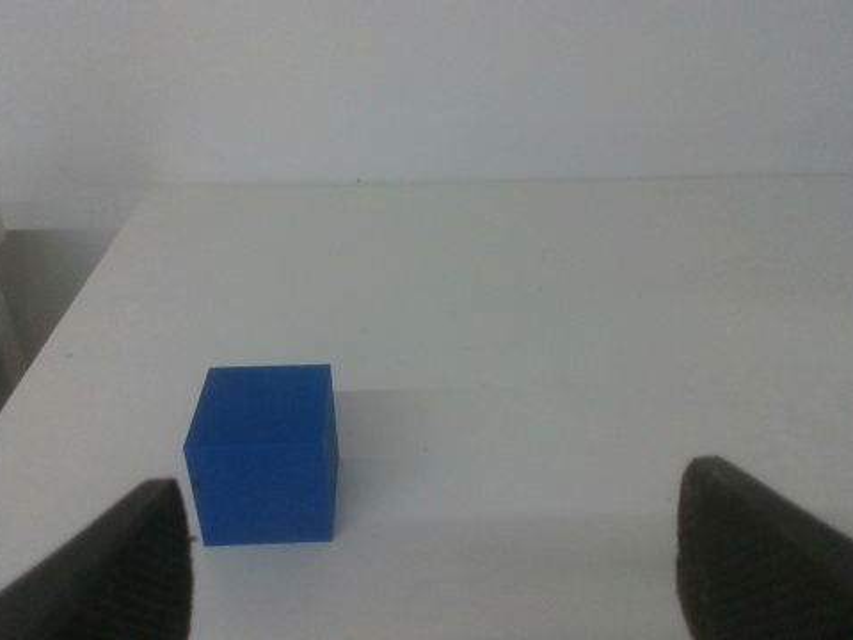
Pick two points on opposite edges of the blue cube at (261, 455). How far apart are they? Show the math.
True size ~ 7.1 cm
Opposite edges: (259, 366), (263, 543)
Size in the image = sqrt((263 - 259)**2 + (543 - 366)**2) = 177 px
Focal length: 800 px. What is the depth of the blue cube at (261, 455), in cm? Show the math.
Distance = focal length * true size / size in the image = 800 * 7.1 / 177 = 32.1 cm
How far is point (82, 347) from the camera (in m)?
0.447
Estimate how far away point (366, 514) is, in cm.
33.2
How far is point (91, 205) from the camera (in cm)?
64.7
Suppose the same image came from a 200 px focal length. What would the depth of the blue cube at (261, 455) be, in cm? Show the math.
Distance = focal length * true size / size in the image = 200 * 7.1 / 177 = 8.0 cm
